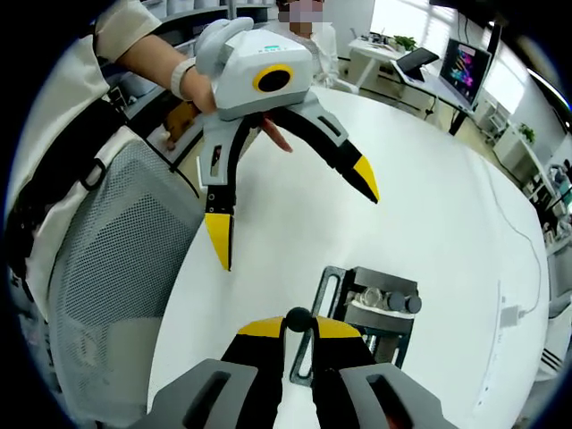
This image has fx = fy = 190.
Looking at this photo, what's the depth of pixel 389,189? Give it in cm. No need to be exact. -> 28 centimetres, roughly.
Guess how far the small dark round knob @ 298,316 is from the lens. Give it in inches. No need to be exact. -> Roughly 5 inches.
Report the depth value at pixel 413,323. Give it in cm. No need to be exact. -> Around 19 centimetres.
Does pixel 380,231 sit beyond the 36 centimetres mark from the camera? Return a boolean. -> False
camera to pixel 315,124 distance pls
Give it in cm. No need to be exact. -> About 15 centimetres from the camera.
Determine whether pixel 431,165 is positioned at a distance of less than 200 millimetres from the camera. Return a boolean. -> False
